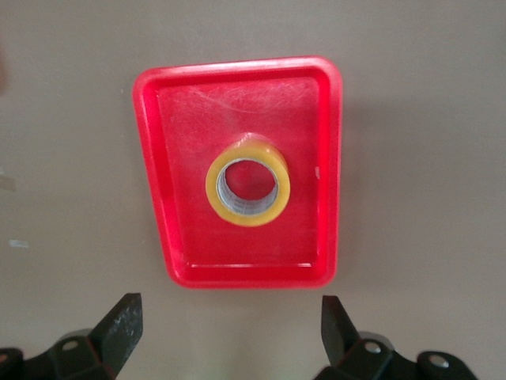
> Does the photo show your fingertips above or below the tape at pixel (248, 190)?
Below
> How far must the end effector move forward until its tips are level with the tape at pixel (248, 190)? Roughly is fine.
30 centimetres
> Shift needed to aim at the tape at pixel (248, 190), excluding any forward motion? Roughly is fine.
Right by 0 centimetres; up by 3 centimetres
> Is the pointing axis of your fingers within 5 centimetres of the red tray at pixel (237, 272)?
No
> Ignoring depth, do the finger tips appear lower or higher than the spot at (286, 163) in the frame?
Lower
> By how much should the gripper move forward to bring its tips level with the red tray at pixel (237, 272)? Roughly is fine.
33 centimetres
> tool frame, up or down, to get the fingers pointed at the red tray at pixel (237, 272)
Down
